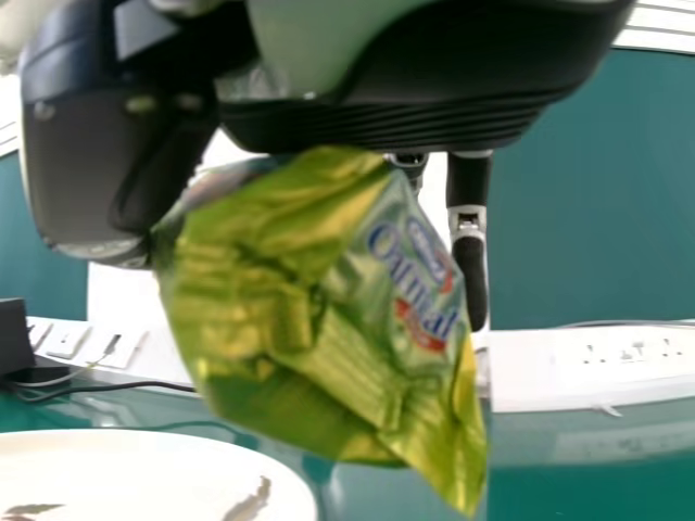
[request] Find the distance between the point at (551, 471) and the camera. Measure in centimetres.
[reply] 28 cm.
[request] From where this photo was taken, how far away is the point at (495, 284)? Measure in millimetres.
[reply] 579 mm.
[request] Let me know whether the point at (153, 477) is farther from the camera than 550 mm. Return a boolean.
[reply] False
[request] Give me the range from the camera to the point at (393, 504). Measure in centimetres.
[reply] 25 cm.
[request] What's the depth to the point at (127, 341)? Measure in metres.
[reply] 0.64 m.
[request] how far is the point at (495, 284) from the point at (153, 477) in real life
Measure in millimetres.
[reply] 489 mm.
